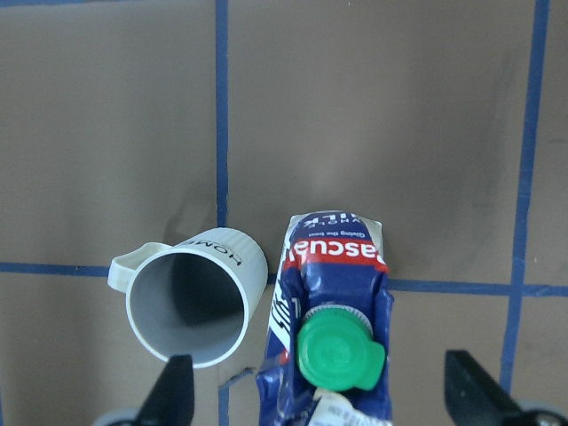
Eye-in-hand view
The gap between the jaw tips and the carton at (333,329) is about 1.4 cm.
